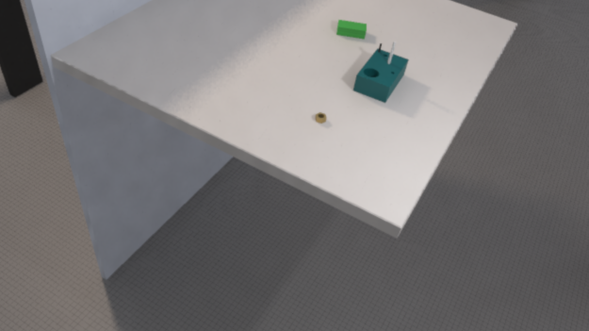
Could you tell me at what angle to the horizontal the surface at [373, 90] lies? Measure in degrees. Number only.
90
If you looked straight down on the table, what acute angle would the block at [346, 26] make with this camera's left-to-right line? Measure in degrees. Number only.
6
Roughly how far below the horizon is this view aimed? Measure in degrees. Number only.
44
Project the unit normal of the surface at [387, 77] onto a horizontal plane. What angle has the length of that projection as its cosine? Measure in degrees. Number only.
89
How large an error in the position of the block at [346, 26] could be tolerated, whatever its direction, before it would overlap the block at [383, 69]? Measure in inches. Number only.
4.0
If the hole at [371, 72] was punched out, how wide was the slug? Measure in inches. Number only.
1.3
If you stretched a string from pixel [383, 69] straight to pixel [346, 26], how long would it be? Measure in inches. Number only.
7.9
